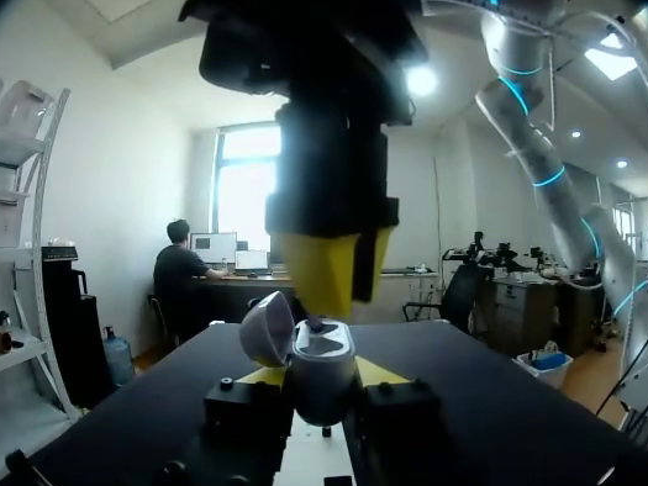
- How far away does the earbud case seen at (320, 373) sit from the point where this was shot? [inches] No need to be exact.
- 3 in.
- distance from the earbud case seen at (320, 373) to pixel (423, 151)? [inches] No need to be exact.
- About 130 in.
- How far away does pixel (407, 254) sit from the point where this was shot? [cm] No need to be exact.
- The depth is 282 cm.
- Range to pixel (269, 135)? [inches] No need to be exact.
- 118 in from the camera.
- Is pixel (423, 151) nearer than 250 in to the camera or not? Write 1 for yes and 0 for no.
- 1
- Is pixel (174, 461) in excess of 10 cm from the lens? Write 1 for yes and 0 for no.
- 1
